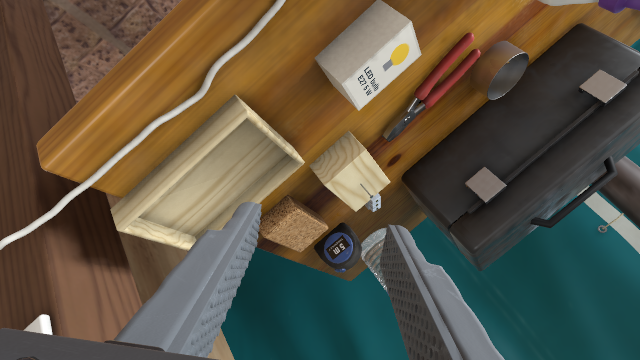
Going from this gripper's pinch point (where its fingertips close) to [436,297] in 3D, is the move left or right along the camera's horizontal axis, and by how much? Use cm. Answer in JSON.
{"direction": "right", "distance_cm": 3.9}

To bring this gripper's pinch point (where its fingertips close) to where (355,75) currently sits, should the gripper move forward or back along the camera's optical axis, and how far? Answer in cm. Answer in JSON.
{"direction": "forward", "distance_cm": 15.6}

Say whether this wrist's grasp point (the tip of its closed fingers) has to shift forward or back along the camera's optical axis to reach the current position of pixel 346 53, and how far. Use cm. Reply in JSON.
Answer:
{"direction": "forward", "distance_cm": 16.5}

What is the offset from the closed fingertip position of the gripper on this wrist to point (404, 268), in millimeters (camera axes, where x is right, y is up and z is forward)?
(34, -7, -47)

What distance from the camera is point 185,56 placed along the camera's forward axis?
1.027 ft

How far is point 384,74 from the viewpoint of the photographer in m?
0.384

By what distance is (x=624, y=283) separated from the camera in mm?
1157

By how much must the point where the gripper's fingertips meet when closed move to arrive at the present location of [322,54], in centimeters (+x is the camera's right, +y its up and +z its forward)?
(0.2, 15.6, 17.8)

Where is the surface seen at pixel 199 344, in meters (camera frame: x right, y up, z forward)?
(-0.033, -0.044, 0.103)

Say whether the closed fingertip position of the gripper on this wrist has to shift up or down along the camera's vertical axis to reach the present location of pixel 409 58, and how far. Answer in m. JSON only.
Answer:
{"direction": "up", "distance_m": 0.153}

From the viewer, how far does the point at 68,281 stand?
0.364 metres

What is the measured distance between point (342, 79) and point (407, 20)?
0.263 ft

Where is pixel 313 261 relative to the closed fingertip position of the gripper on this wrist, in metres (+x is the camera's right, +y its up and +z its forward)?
(-0.013, -0.126, 0.523)

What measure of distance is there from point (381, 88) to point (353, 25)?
0.068 m

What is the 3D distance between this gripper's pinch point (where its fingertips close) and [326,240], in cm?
47.1

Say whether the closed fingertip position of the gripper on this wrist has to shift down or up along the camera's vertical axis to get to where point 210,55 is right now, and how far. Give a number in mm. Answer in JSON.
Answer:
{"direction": "up", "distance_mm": 135}

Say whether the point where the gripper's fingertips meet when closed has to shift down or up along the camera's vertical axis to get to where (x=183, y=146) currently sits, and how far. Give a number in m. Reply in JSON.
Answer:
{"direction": "up", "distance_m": 0.062}

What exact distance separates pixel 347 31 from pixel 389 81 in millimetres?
66

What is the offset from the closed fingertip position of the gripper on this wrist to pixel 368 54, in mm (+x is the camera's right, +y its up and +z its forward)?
(45, 147, 154)

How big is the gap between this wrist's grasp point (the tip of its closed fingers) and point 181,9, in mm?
226
